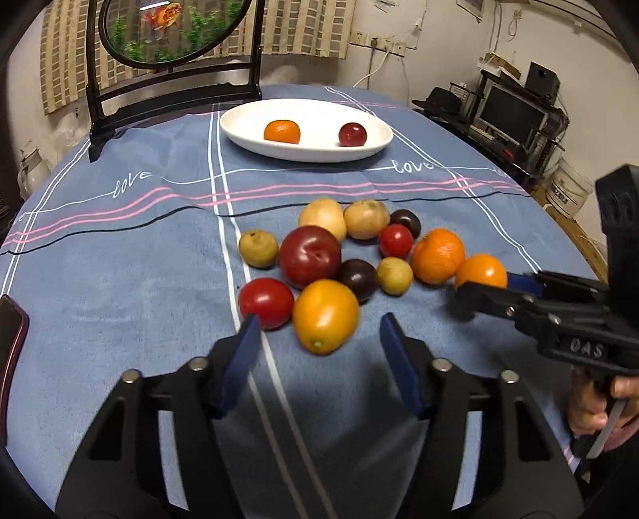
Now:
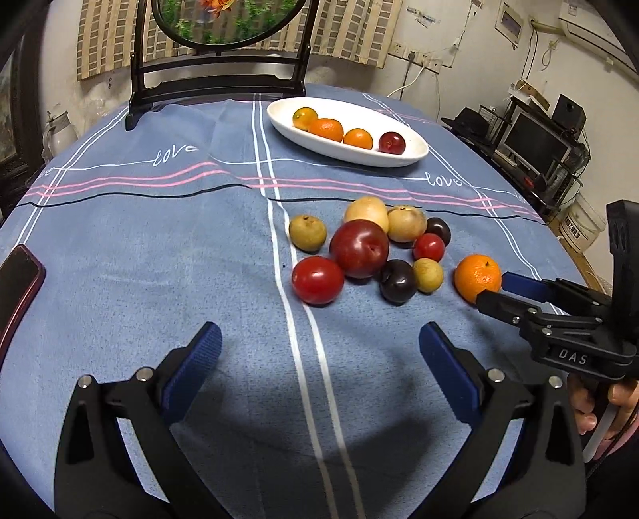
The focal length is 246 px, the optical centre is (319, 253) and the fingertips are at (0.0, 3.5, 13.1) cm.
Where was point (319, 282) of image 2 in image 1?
[264, 302]
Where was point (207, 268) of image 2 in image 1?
[163, 299]
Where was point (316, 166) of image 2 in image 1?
[272, 172]
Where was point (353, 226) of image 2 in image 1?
[297, 235]
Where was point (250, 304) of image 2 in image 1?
[203, 333]
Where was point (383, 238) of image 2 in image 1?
[332, 242]
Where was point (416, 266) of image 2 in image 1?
[379, 268]
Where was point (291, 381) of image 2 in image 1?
[250, 410]
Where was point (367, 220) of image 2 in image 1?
[313, 225]
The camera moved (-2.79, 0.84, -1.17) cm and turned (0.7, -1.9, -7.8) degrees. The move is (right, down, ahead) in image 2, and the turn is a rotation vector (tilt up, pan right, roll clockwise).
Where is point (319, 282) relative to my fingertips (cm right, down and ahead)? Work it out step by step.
Match in image 1: (264, 302)
Lens distortion: small
Without the rotation = (264, 302) rotated by (-0.7, 1.9, 7.8) degrees = (266, 297)
Disparity in x = 266 - 319 = -53 px
Pixels from centre = 266 - 319 = -53 px
Depth = (focal length * move right - pixels from centre * move ahead) / disparity = (246 * (-2.79) - (-53) * (-1.17)) / (-53) = (-686.34 - 62.01) / (-53) = -748.35 / (-53) = 14.1 cm
Right of the camera = (x - centre x) * depth / focal length = (319 - 319) * 14.1 / 246 = 0.0 cm
Down from the camera = (y - centre y) * depth / focal length = (282 - 253) * 14.1 / 246 = 1.7 cm
Offset = (right, down, depth) - fingertips = (0.0, 1.7, 14.1) - (0.0, 3.5, 13.1) = (0.0, -1.8, 1.0) cm
Would the fingertips close on that exact spot? maybe
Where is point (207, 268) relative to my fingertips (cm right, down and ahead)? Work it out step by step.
Match in image 1: (163, 299)
Lens distortion: too large to triangulate
Depth ≈ 15.3 cm
Right of the camera ≈ -7.6 cm
Down from the camera ≈ 1.0 cm
Offset = (right, down, depth) - fingertips = (-7.6, 1.0, 15.3) - (0.0, 3.5, 13.1) = (-7.6, -2.5, 2.2) cm
Would the fingertips close on that exact spot? no
